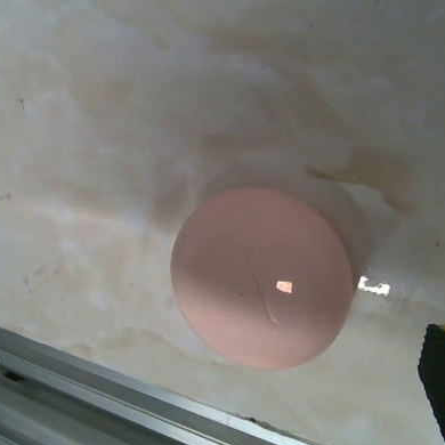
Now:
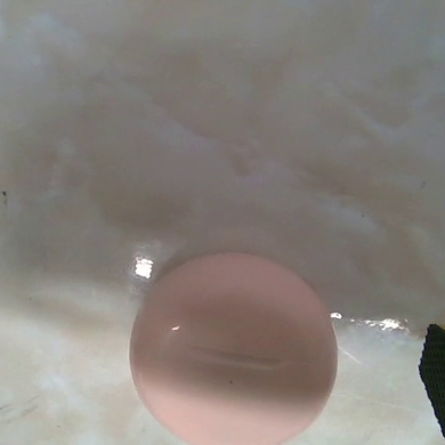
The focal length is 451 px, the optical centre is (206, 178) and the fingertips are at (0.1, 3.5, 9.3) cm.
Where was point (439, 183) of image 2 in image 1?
[325, 20]
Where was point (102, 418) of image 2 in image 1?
[103, 273]
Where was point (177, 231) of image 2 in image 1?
[128, 108]
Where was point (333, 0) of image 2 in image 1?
out of view
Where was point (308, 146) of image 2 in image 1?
[207, 14]
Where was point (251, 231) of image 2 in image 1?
[178, 97]
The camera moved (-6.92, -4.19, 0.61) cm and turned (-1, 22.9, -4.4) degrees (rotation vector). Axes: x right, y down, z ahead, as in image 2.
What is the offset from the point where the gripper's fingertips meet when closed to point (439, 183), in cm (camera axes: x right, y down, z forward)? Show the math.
In image 1: (325, 20)
Lens distortion: small
With the camera's turn undone = (325, 20) rotated by (1, -22.9, 4.4) degrees = (154, 18)
Shift in x = 154 − 439 = -285 px
Pixels from centre = 154 − 206 = -52 px
Depth = (focal length × move right − pixels from centre × move ahead) / shift = (451 × (-6.92) − (-52) × 0.61) / (-285) = (-3120.92 − (-31.72)) / (-285) = -3089.2 / (-285) = 10.8 cm
Right of the camera = (x − centre x) × depth / focal length = (439 − 206) × 10.8 / 451 = 5.6 cm
Down from the camera = (y − centre y) × depth / focal length = (183 − 178) × 10.8 / 451 = 0.1 cm
From the fingertips = (right, down, depth) − fingertips = (5.6, 0.1, 10.8) − (0.1, 3.5, 9.3) = (5.5, -3.4, 1.5) cm
Between the fingers? no
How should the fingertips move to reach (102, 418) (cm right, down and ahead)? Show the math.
In image 1: (103, 273)
Lens distortion: small
With the camera's turn undone = (103, 273) rotated by (1, -22.9, 4.4) degrees = (-127, 266)
Shift in x = -127 − 102 = -229 px
Pixels from centre = -127 − 206 = -333 px
Depth = (focal length × move right − pixels from centre × move ahead) / shift = (451 × (-6.92) − (-333) × 0.61) / (-229) = (-3120.92 − (-203.13)) / (-229) = -2917.79 / (-229) = 12.7 cm
Right of the camera = (x − centre x) × depth / focal length = (102 − 206) × 12.7 / 451 = -2.9 cm
Down from the camera = (y − centre y) × depth / focal length = (418 − 178) × 12.7 / 451 = 6.8 cm
From the fingertips = (right, down, depth) − fingertips = (-2.9, 6.8, 12.7) − (0.1, 3.5, 9.3) = (-3.0, 3.3, 3.4) cm
Between the fingers? no
